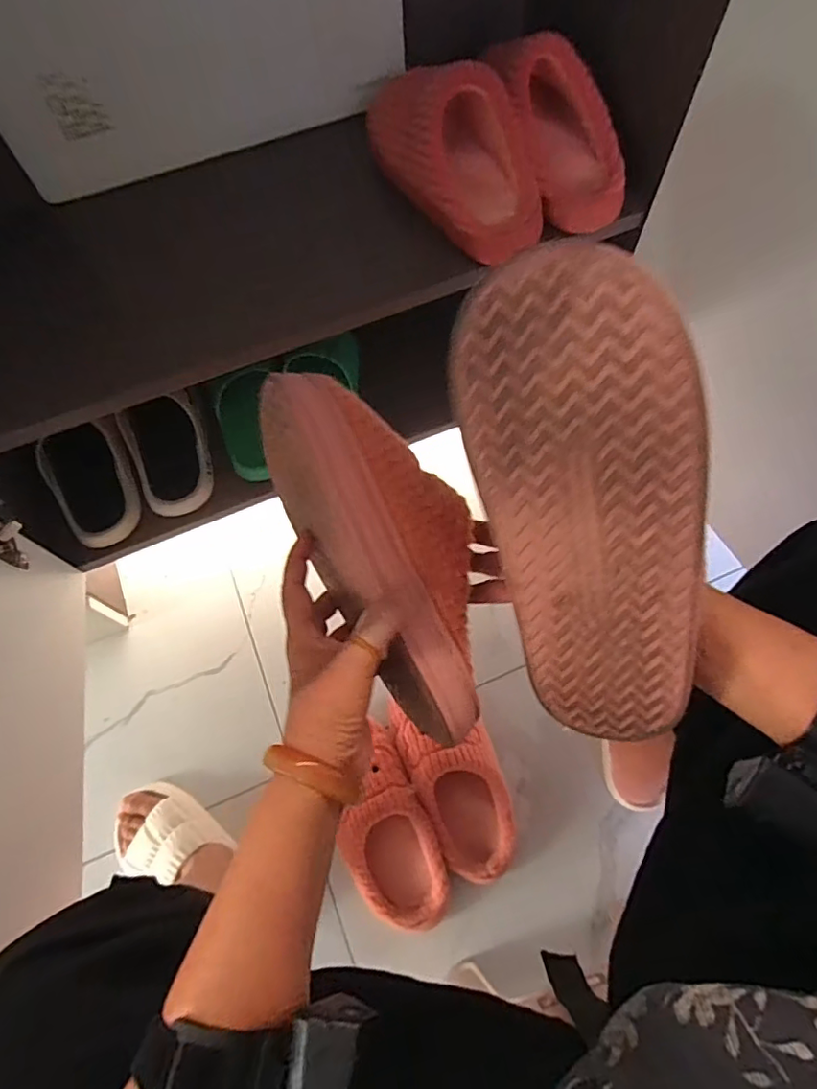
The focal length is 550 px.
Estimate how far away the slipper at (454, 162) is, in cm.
50.7
